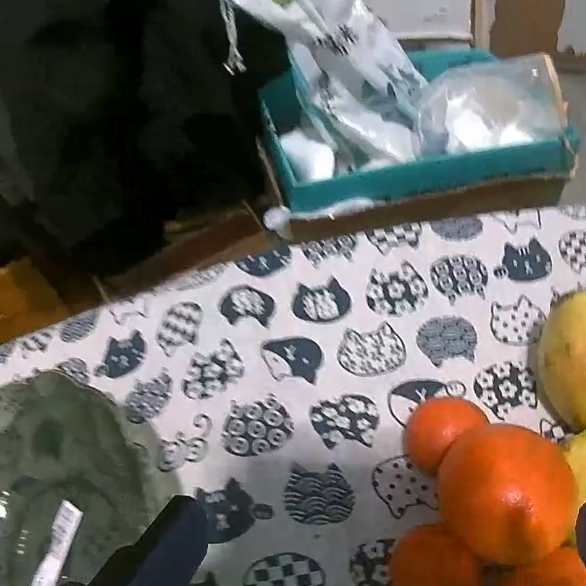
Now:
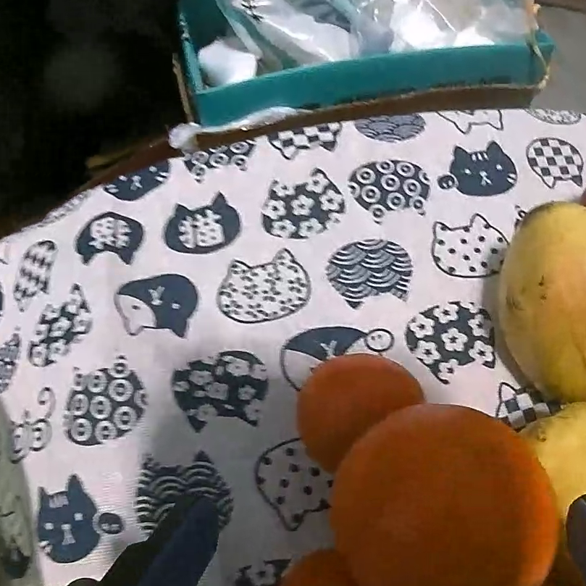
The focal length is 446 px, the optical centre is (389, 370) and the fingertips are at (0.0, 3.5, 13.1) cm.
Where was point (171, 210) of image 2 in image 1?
[295, 288]
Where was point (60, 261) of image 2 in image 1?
[207, 320]
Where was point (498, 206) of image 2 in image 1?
[538, 290]
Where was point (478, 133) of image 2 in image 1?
[522, 232]
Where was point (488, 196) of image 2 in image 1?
[530, 282]
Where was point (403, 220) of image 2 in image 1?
[469, 302]
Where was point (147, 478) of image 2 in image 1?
[294, 479]
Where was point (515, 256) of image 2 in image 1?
[549, 329]
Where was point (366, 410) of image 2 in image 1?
[453, 433]
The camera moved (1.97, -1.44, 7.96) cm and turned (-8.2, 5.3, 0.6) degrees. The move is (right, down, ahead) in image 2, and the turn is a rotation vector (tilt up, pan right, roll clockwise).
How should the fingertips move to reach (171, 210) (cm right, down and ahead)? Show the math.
Same point in image 1: (295, 288)
Lens distortion: too large to triangulate
Depth ≈ 19.4 cm
Right of the camera ≈ -10.9 cm
Down from the camera ≈ -8.0 cm
From the fingertips = (right, down, depth) - fingertips = (-10.9, -8.0, 19.4) - (0.0, 3.5, 13.1) = (-10.9, -11.5, 6.3) cm
Between the fingers? no
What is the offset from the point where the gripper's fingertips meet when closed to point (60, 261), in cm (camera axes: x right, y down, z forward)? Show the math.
Same point in image 1: (207, 320)
Lens distortion: too large to triangulate
Depth ≈ 17.1 cm
Right of the camera ≈ -16.2 cm
Down from the camera ≈ -5.4 cm
From the fingertips = (right, down, depth) - fingertips = (-16.2, -5.4, 17.1) - (0.0, 3.5, 13.1) = (-16.2, -8.9, 4.0) cm
Between the fingers? no
